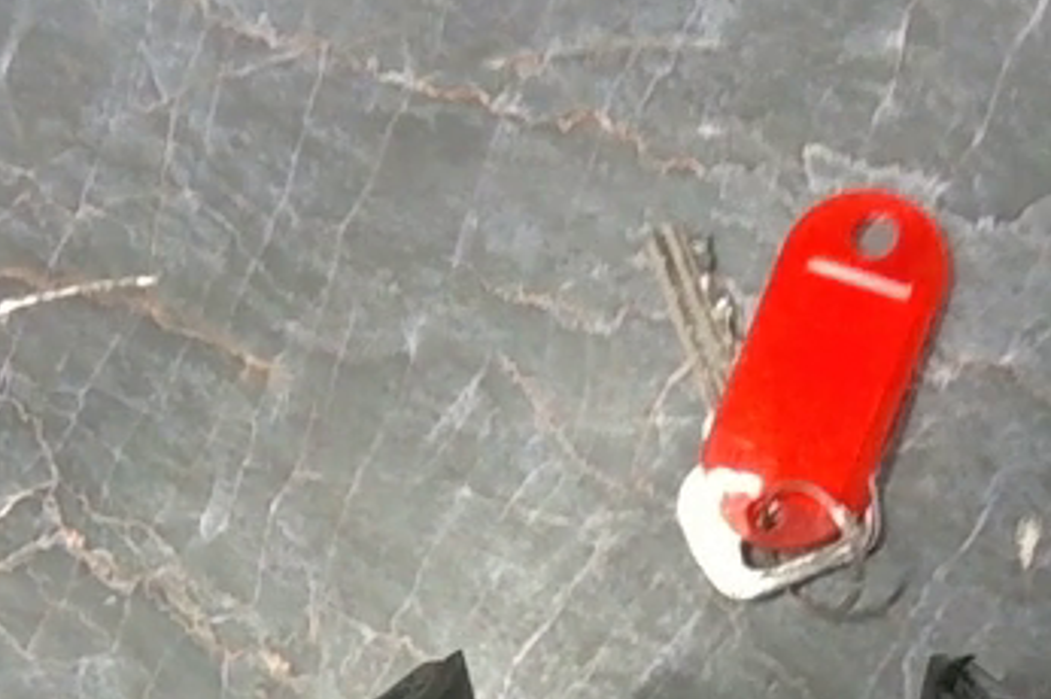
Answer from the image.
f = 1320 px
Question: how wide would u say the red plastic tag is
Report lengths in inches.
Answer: Roughly 0.9 inches.

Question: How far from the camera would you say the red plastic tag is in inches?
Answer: Roughly 6.7 inches.

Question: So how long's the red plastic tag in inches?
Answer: Roughly 1.9 inches.

